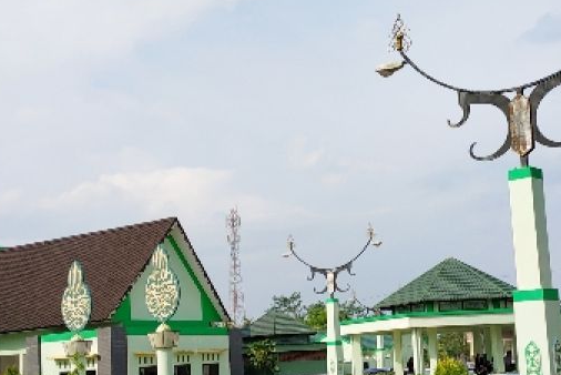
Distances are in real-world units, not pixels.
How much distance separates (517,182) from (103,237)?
3091 cm

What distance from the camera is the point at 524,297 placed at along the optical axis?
11.4 metres

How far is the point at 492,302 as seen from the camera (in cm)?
4325

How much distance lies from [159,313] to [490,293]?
25.2m

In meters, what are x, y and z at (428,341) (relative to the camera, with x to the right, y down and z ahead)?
(7.96, 8.26, 47.25)

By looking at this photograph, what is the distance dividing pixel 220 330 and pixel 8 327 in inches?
351

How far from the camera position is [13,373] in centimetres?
3412

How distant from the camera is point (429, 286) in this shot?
45020 mm

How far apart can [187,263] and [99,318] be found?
5.28 meters

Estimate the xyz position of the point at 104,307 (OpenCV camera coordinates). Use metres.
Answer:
(-6.94, 4.79, 35.50)

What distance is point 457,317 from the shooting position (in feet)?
138

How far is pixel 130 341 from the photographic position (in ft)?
116

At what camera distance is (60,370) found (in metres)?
36.4

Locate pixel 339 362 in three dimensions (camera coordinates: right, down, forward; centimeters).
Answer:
(219, 646, 3253)

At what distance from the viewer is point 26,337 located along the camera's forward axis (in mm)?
38146

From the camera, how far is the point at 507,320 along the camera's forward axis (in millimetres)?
41949

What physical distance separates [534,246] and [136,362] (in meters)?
26.5
